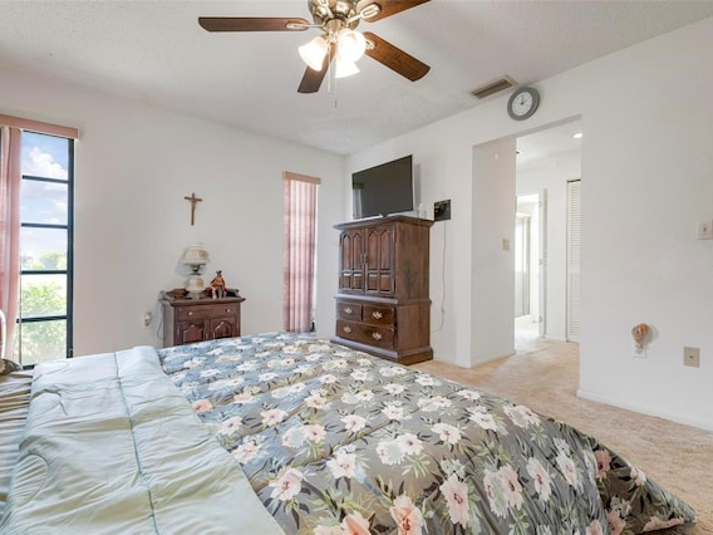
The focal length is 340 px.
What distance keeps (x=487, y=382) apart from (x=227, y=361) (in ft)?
7.60

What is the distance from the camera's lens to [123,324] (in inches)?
129

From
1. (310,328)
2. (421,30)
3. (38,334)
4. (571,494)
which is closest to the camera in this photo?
(571,494)

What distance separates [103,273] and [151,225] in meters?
0.62

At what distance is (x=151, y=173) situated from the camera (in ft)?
11.3

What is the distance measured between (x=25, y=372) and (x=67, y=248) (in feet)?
7.06

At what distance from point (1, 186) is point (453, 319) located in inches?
166

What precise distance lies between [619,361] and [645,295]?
52 cm

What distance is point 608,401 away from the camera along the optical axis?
8.42 ft

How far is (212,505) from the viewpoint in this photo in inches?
26.2

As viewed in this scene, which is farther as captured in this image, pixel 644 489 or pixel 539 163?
pixel 539 163

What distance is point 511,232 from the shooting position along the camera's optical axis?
3935 mm

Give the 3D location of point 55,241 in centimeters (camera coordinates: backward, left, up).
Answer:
(-308, 272, 23)

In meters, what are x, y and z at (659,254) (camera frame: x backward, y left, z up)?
(-2.37, -2.13, 0.09)

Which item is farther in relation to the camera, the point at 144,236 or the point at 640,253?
the point at 144,236

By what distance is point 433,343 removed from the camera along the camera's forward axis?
383cm

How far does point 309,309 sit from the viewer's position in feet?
15.4

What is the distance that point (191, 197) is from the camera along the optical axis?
3.65m

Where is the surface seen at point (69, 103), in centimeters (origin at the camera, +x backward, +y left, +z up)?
(-303, 256, 146)

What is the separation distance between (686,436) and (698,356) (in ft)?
1.73

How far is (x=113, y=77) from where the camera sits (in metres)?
2.91

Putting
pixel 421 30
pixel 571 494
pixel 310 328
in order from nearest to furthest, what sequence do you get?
1. pixel 571 494
2. pixel 421 30
3. pixel 310 328

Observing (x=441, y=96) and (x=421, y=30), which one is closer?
(x=421, y=30)
